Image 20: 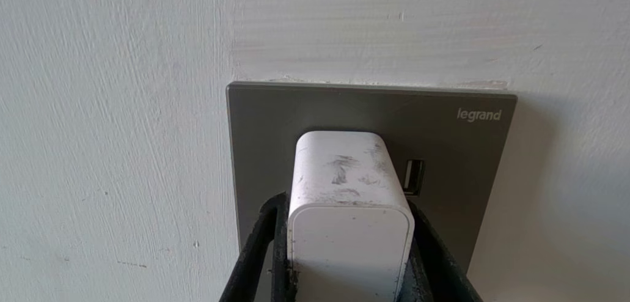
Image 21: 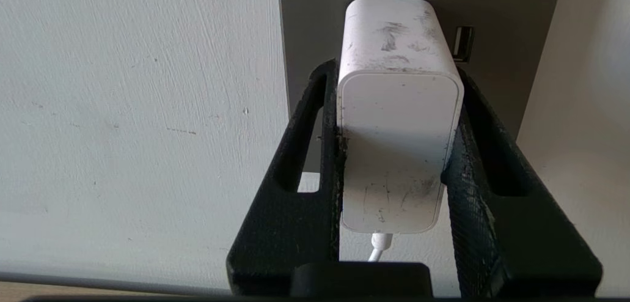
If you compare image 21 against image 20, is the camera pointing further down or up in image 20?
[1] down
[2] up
2
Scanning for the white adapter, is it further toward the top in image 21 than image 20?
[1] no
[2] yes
2
